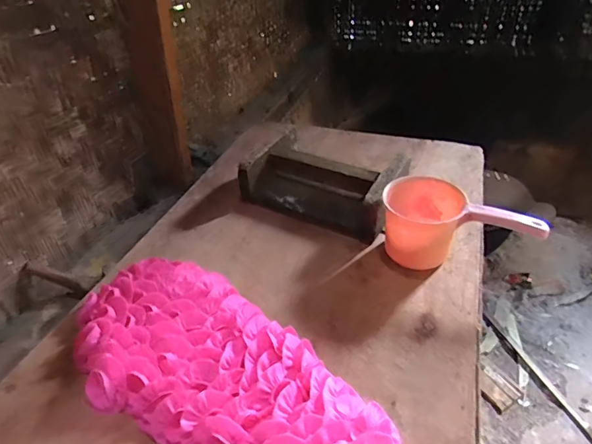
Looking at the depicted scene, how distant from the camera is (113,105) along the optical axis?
3.185 feet

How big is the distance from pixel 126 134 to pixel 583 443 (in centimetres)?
168.2

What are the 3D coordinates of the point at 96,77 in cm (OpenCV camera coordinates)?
(-42.1, -30.5, 90.9)

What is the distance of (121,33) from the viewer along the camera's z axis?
3.040ft

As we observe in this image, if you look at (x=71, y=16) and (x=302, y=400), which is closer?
(x=302, y=400)

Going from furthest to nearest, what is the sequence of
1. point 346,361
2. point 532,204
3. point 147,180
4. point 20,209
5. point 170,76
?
point 532,204
point 147,180
point 170,76
point 20,209
point 346,361

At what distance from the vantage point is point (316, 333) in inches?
26.25

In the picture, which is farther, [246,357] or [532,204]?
[532,204]

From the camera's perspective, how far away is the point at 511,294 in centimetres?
194.4

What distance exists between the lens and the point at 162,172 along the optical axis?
110.3 centimetres

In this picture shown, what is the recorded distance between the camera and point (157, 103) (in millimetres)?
1006

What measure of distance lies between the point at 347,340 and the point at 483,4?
179.4 centimetres

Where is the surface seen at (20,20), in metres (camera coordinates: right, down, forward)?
(-0.462, -0.338, 0.723)

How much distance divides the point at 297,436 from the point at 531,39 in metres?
1.937

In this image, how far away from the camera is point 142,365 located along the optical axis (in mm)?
587

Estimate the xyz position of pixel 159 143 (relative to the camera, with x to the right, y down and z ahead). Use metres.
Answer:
(-0.337, -0.195, 1.063)

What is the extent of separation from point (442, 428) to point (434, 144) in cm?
75.7

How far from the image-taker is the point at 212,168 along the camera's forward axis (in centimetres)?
111.9

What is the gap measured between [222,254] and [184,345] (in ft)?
0.856

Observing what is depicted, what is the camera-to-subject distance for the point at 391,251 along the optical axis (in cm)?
77.5

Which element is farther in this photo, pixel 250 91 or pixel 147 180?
pixel 250 91

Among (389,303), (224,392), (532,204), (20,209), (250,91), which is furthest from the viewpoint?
(532,204)

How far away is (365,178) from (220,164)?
17.17 inches
